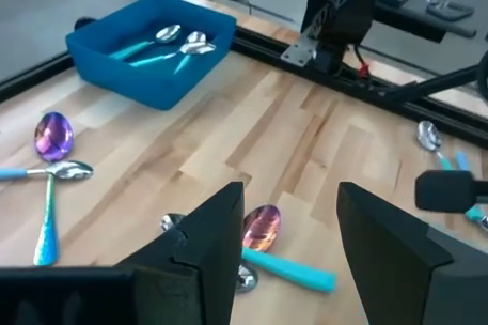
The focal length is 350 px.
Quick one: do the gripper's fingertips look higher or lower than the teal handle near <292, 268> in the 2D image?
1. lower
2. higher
2. higher
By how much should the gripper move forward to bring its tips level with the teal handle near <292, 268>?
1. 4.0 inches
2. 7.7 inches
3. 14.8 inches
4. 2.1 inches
2. 7.7 inches
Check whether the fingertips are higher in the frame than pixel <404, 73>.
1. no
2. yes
1. no
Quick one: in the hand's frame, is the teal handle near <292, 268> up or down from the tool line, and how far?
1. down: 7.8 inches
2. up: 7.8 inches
1. down: 7.8 inches
